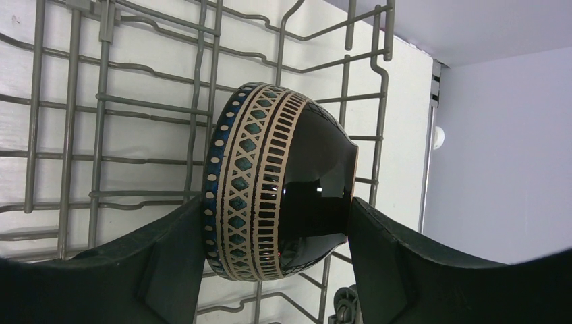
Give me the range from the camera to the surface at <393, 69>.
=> I'd say 354mm.
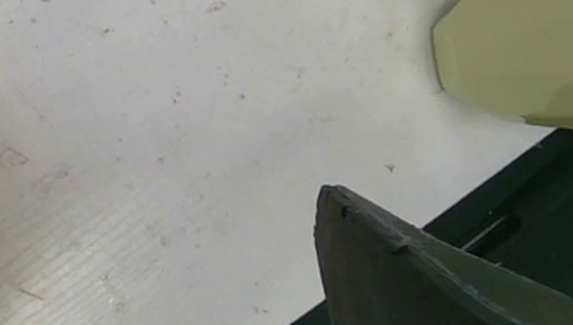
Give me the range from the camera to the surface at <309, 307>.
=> I'd say 385mm.
